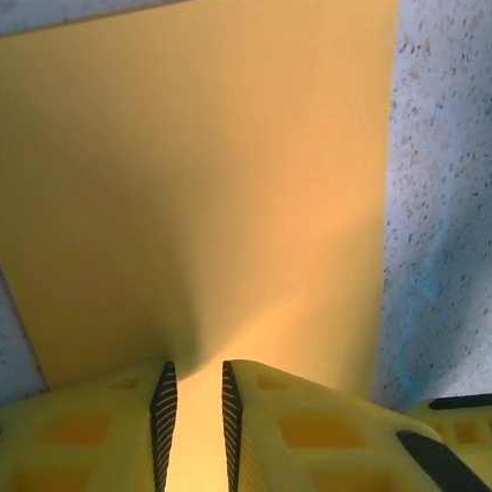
Along the viewing direction, how far away is the thin orange-yellow paper sheet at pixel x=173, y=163? Use centimetres. Answer in JSON. Answer: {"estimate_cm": 7.7}
Find the left/right offset of the thin orange-yellow paper sheet relative to the tips of the gripper. Use centimetres. Answer in JSON. Positive means right. Answer: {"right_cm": -0.4}
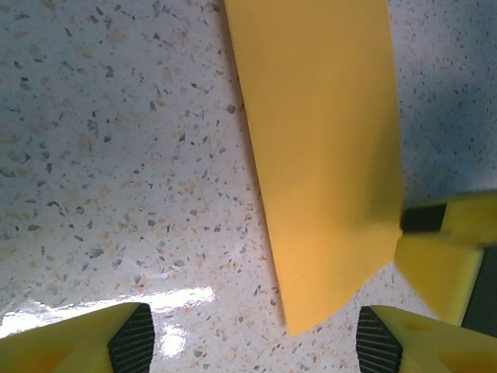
Along the viewing direction, how far away is the thin orange-yellow paper sheet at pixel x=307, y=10? Use centimetres. Answer in JSON. Answer: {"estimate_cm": 16.1}
Find the left/right offset of the thin orange-yellow paper sheet relative to the tips of the gripper. Use centimetres. Answer in JSON. Count right as positive. Answer: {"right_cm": 2.1}
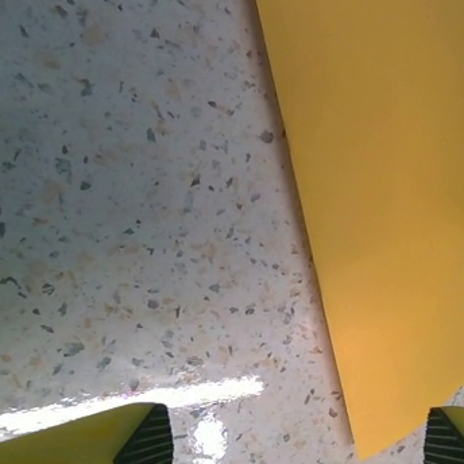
Along the viewing direction, how far away is the thin orange-yellow paper sheet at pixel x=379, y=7? Use centimetres. Answer in JSON. Answer: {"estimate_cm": 15.2}
Find the left/right offset of the thin orange-yellow paper sheet relative to the tips of the gripper. Use centimetres. Answer in JSON. Count right as positive. Answer: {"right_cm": 2.3}
